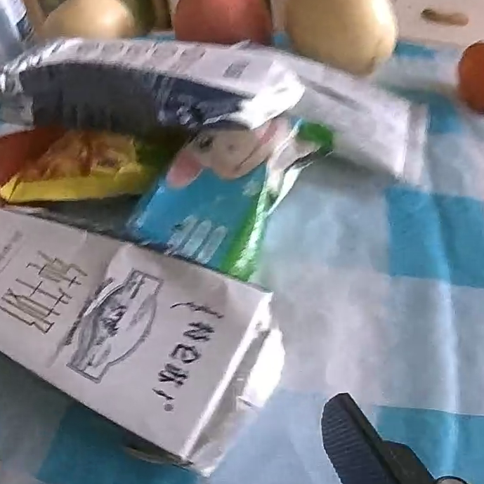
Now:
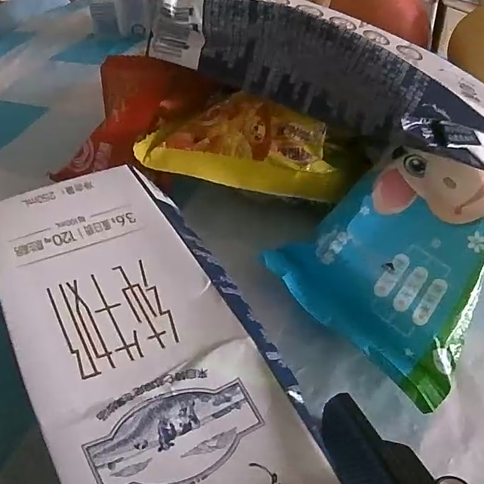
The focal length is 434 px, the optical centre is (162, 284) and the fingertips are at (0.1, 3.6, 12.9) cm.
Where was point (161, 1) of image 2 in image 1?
out of view
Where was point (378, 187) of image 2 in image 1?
[172, 170]
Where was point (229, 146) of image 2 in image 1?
[64, 171]
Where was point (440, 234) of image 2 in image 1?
[222, 190]
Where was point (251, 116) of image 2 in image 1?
[76, 144]
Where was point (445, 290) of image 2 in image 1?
[225, 233]
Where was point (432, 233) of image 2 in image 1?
[216, 192]
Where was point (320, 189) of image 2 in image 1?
[137, 183]
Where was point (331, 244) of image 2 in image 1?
[136, 222]
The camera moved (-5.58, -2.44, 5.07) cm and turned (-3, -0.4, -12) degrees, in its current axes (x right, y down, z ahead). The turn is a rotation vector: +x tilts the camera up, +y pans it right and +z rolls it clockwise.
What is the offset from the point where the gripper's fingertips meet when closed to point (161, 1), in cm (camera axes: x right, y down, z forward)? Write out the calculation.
Same point in image 1: out of view, so can't triangulate
Depth ≈ 12.5 cm
Right of the camera ≈ 0.0 cm
Down from the camera ≈ -9.6 cm
Offset = (right, down, depth) - fingertips = (0.0, -9.6, 12.5) - (0.1, 3.6, 12.9) = (-0.1, -13.2, -0.4) cm
Is that point where the fingertips would close? no
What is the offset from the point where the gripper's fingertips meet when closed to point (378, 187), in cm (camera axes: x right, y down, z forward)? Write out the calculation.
Same point in image 1: (172, 170)
Lens distortion: too large to triangulate
Depth ≈ 13.0 cm
Right of the camera ≈ 7.3 cm
Down from the camera ≈ -3.2 cm
Offset = (right, down, depth) - fingertips = (7.3, -3.2, 13.0) - (0.1, 3.6, 12.9) = (7.2, -6.8, 0.1) cm
Is that point where the fingertips would close? no
